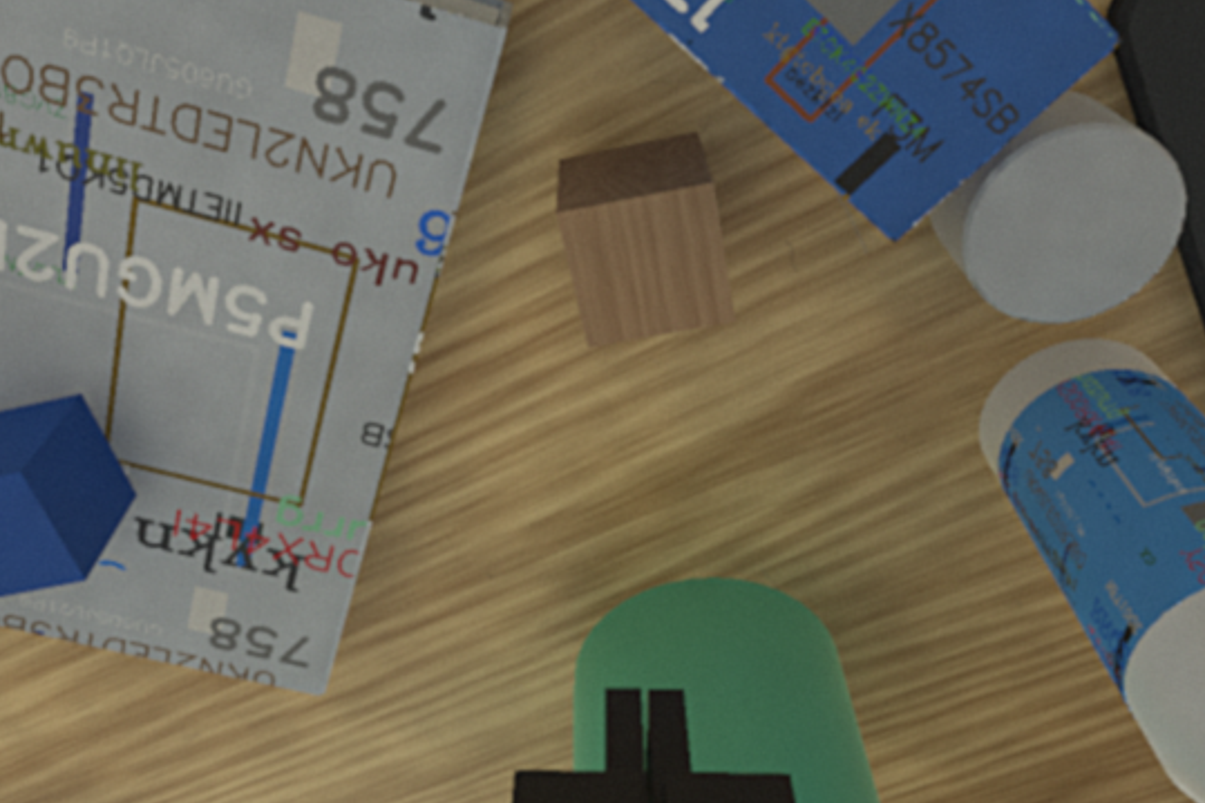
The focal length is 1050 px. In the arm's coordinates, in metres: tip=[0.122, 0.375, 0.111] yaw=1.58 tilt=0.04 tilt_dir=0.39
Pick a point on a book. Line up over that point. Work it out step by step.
Book: at (146, 229)
Spot straight below the gripper: (615, 301)
Gap right in the image ≈ -0.104 m
Gap up in the image ≈ 0.032 m
Image right, in the arm's axes = (cos(yaw), sin(yaw)) = (cos(1.58), sin(1.58)) = (-0.009, 1.000)
Image up, in the arm's axes = (-sin(yaw), cos(yaw)) = (-1.000, -0.009)
Move = gap right × image right + gap up × image up = -0.104 × (-0.009, 1.000) + 0.032 × (-1.000, -0.009) = (-0.031, -0.104) m
Goal = tip + move = (0.122, 0.375) + (-0.031, -0.104) = (0.091, 0.271) m
Length of the move = √((-0.031)² + (-0.104)²) = 0.109 m
Already lined up (within 0.02 m)? 0.109 ≥ 0.02, so no
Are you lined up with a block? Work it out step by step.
Block: at (642, 240)
Spot straight below the gripper: (615, 301)
Gap right in the image ≈ 0.004 m
Gap up in the image ≈ 0.032 m
Image right, in the arm's axes = (cos(yaw), sin(yaw)) = (cos(1.58), sin(1.58)) = (-0.009, 1.000)
Image up, in the arm's axes = (-sin(yaw), cos(yaw)) = (-1.000, -0.009)
Move = gap right × image right + gap up × image up = 0.004 × (-0.009, 1.000) + 0.032 × (-1.000, -0.009) = (-0.032, 0.004) m
Goal = tip + move = (0.122, 0.375) + (-0.032, 0.004) = (0.090, 0.379) m
Length of the move = √((-0.032)² + 0.004²) = 0.032 m
Lined up (within 0.02 m)? 0.032 ≥ 0.02, so no
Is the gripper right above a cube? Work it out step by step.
Cube: at (19, 499)
Spot straight below the gripper: (615, 301)
Gap right in the image ≈ -0.130 m
Gap up in the image ≈ -0.017 m
Image right, in the arm's axes = (cos(yaw), sin(yaw)) = (cos(1.58), sin(1.58)) = (-0.009, 1.000)
Image up, in the arm's axes = (-sin(yaw), cos(yaw)) = (-1.000, -0.009)
Move = gap right × image right + gap up × image up = -0.130 × (-0.009, 1.000) + (-0.017) × (-1.000, -0.009) = (0.018, -0.130) m
Goal = tip + move = (0.122, 0.375) + (0.018, -0.130) = (0.140, 0.245) m
Length of the move = √(0.018² + (-0.130)²) = 0.131 m
Lined up (within 0.02 m)? 0.131 ≥ 0.02, so no
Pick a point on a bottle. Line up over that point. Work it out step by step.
Bottle: at (1156, 562)
Spot straight below the gripper: (615, 301)
Gap right in the image ≈ 0.104 m
Gap up in the image ≈ -0.020 m
Image right, in the arm's axes = (cos(yaw), sin(yaw)) = (cos(1.58), sin(1.58)) = (-0.009, 1.000)
Image up, in the arm's axes = (-sin(yaw), cos(yaw)) = (-1.000, -0.009)
Move = gap right × image right + gap up × image up = 0.104 × (-0.009, 1.000) + (-0.020) × (-1.000, -0.009) = (0.019, 0.104) m
Goal = tip + move = (0.122, 0.375) + (0.019, 0.104) = (0.141, 0.479) m
Length of the move = √(0.019² + 0.104²) = 0.106 m
Already lined up (within 0.02 m)? 0.106 ≥ 0.02, so no
